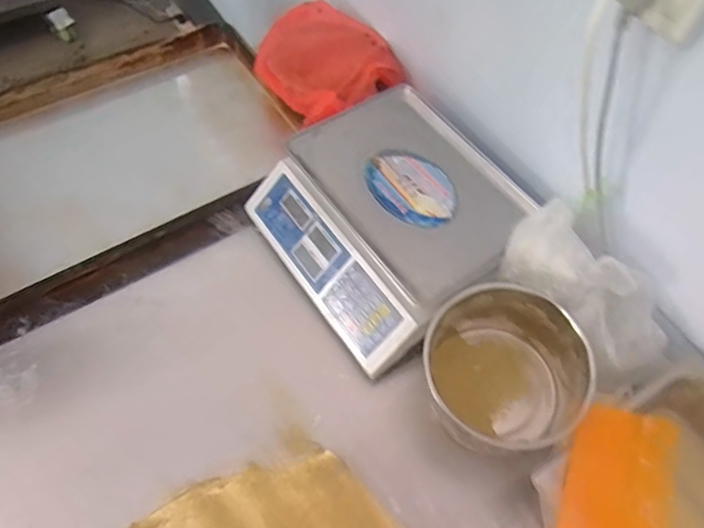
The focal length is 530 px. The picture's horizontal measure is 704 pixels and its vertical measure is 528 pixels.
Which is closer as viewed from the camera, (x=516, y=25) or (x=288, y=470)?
(x=288, y=470)

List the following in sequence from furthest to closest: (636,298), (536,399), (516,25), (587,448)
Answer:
(516,25) → (536,399) → (636,298) → (587,448)

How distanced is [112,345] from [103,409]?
8.9 centimetres

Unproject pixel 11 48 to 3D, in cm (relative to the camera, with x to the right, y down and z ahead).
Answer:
(-137.9, -87.7, 229.0)

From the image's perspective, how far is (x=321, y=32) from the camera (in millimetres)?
933

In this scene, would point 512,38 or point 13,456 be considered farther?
point 512,38

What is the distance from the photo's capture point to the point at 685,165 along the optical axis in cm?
63.5

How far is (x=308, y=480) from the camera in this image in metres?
0.646

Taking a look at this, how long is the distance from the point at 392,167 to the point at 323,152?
103 mm

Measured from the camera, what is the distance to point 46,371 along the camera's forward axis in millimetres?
758

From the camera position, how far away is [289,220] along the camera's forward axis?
2.620 ft

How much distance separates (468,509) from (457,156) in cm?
47.8

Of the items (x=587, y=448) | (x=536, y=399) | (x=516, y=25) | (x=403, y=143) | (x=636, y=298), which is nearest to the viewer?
(x=587, y=448)

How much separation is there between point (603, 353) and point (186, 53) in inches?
35.39

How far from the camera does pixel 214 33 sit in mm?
1044

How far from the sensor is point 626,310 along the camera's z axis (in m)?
0.628

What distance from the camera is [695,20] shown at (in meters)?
0.443

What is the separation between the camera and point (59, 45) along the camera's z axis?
7.620 feet

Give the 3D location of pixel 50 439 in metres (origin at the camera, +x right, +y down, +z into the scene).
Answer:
(-0.390, 0.229, 0.727)

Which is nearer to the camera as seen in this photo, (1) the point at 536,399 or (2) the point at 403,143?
(1) the point at 536,399

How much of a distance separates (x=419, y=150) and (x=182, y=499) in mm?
558

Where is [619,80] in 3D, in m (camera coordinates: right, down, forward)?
(0.278, -0.191, 0.532)

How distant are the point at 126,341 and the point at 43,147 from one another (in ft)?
1.443
